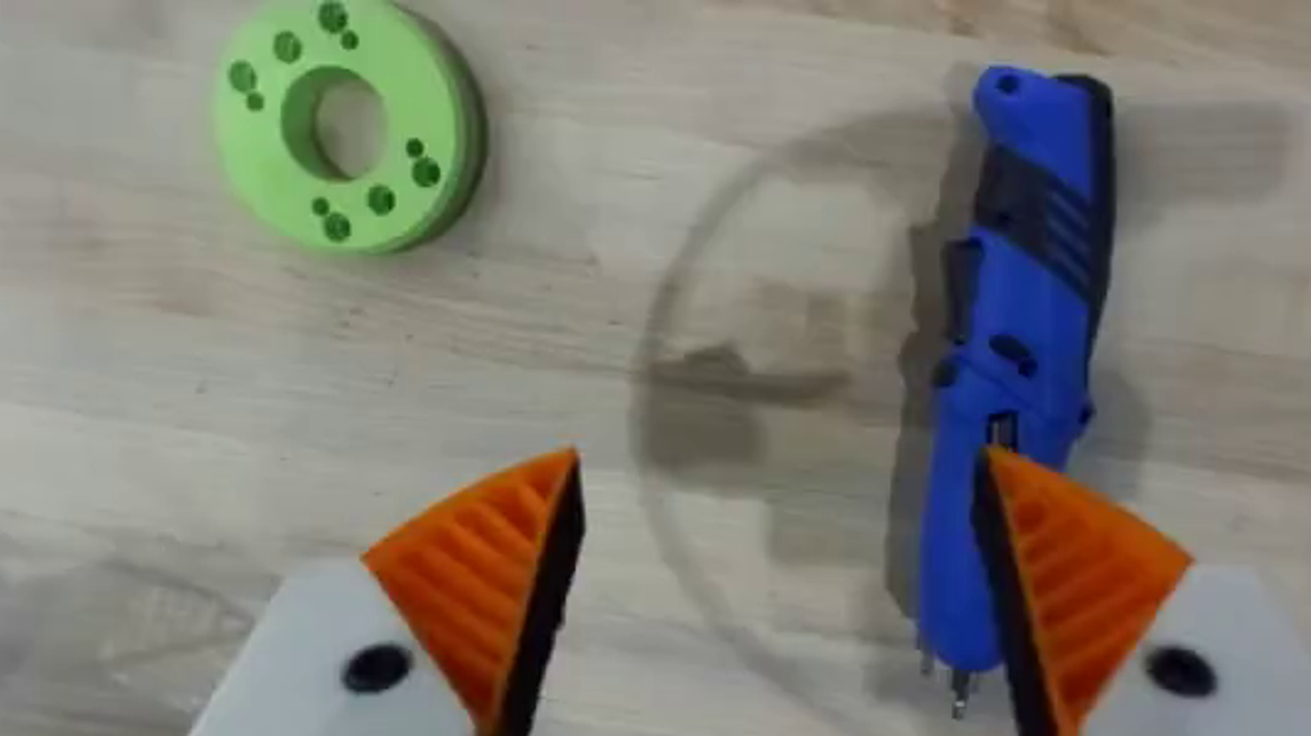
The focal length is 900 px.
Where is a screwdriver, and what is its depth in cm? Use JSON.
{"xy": [1014, 321], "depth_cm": 29.1}
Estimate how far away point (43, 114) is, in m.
0.333
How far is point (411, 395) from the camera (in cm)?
34.8
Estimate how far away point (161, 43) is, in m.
0.325
